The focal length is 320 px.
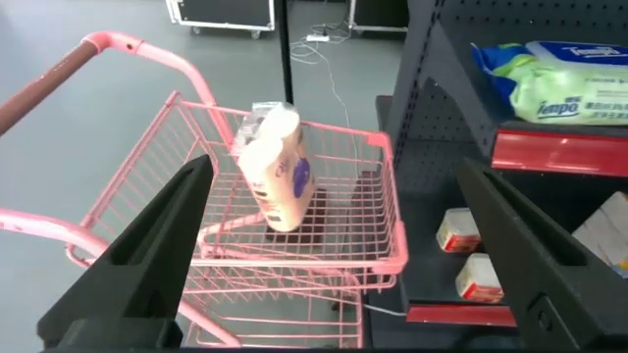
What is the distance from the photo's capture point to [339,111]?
6.509ft

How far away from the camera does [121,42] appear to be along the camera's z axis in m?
0.611

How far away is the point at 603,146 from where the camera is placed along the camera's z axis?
31.4cm

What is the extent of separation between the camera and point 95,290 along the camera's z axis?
73 millimetres

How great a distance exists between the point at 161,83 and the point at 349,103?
1243 millimetres

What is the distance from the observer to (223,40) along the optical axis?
99.14 inches

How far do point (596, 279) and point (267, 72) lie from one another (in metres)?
2.355

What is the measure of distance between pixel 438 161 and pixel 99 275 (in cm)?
76.3

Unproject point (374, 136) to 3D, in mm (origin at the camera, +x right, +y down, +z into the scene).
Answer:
(127, -91, 665)

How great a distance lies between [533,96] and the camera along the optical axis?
299 mm

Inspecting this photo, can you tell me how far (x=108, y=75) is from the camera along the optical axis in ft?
7.187

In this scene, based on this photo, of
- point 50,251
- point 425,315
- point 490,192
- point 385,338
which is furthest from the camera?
point 50,251

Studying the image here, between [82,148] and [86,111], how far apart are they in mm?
339

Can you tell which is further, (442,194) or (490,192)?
(442,194)

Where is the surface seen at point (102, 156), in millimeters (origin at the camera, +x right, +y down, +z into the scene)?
(-1106, -131, 1704)

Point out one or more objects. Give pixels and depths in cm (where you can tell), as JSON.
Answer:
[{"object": "pink cart", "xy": [303, 263]}, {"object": "paper roll pack", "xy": [279, 167], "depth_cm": 55.1}]

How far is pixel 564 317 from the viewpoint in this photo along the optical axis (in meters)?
0.075
